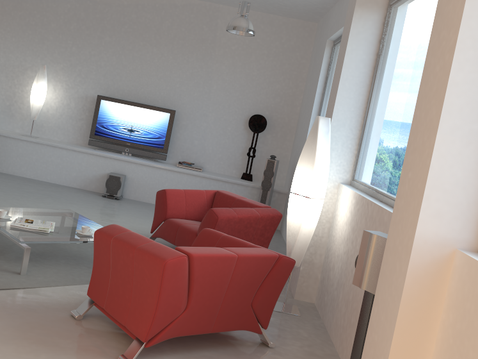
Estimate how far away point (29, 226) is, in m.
5.133
